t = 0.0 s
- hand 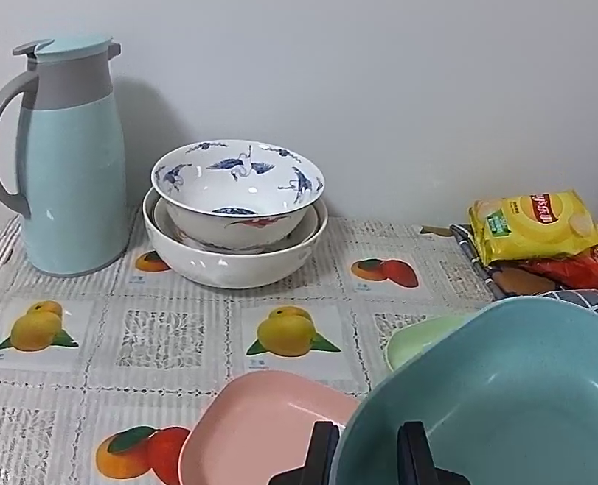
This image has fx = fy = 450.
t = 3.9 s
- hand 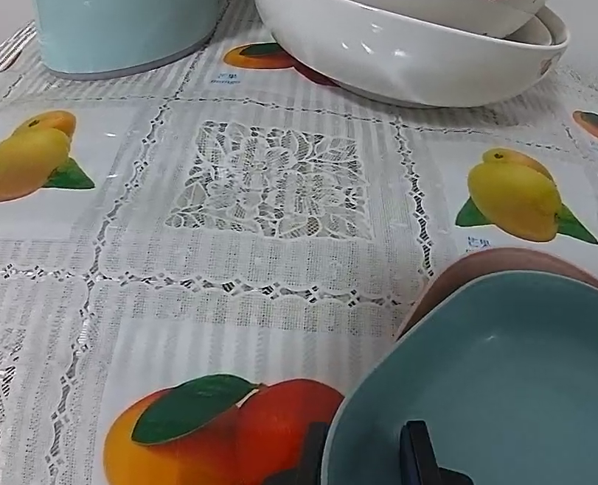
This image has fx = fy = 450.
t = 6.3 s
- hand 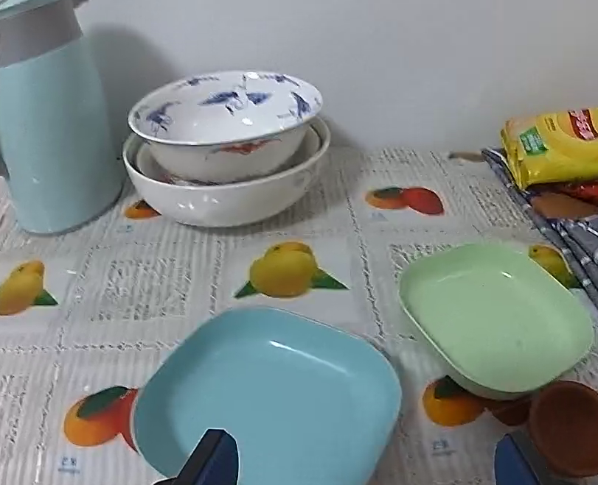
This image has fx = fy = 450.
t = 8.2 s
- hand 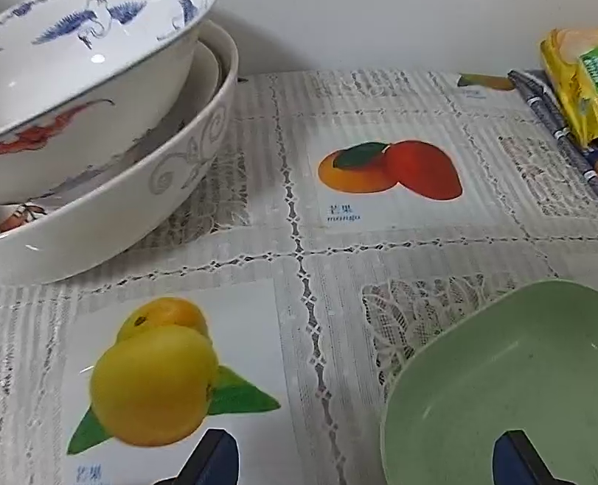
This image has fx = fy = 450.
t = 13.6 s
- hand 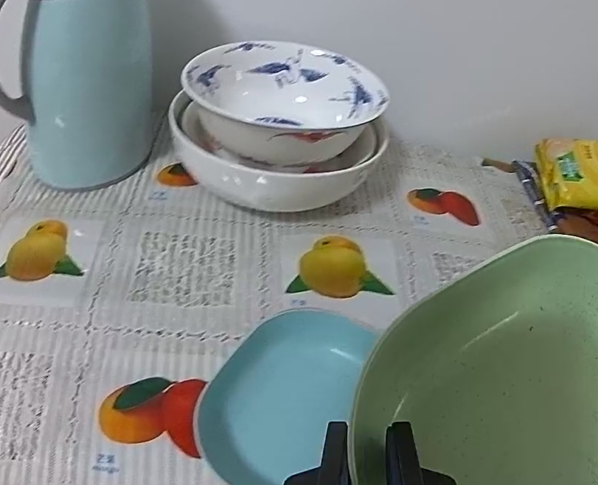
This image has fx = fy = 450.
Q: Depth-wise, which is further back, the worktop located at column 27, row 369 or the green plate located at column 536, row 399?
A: worktop
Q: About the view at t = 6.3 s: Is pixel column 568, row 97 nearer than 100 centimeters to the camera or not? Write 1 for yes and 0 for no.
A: 1
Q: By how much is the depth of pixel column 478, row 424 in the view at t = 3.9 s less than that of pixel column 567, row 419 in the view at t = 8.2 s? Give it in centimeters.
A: 3.8
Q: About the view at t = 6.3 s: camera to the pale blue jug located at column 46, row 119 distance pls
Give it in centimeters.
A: 35.5
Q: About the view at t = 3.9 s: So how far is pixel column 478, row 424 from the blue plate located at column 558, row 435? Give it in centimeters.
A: 3.2
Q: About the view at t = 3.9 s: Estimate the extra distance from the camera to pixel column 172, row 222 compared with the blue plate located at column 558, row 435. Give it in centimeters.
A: 5.3
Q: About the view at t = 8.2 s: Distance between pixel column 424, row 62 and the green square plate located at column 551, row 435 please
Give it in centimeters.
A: 29.8
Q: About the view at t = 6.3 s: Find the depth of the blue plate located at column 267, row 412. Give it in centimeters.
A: 26.4
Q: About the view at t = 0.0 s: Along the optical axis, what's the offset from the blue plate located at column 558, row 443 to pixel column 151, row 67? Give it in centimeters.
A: 36.0
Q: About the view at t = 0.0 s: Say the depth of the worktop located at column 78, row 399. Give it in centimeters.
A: 32.4
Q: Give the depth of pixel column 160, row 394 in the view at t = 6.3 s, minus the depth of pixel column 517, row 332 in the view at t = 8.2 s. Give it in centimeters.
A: 8.0
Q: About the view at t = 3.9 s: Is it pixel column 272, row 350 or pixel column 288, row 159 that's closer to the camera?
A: pixel column 272, row 350
